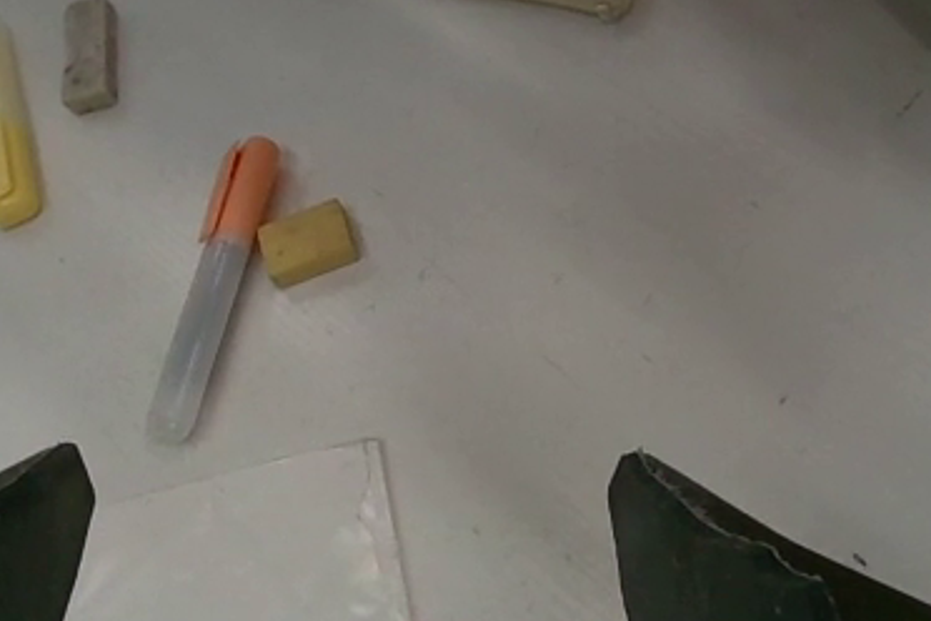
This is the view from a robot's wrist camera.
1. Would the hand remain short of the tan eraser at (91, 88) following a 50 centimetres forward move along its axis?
No
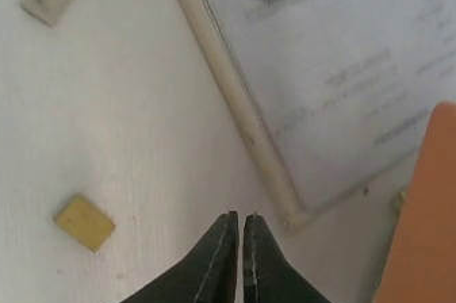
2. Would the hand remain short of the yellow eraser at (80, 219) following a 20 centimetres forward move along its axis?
No
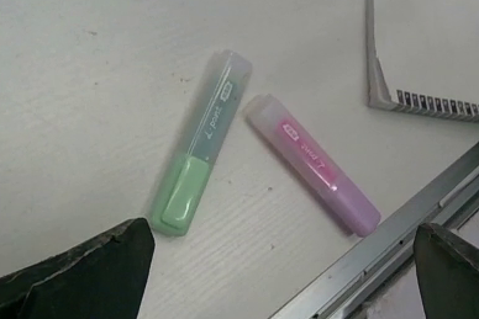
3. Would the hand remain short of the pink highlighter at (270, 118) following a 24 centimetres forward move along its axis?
No
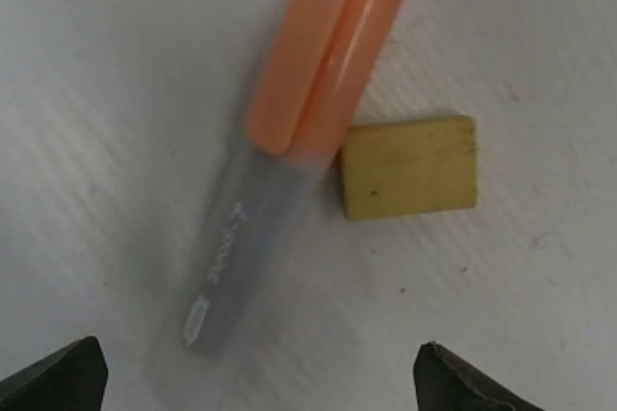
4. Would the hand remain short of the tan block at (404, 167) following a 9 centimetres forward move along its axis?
No
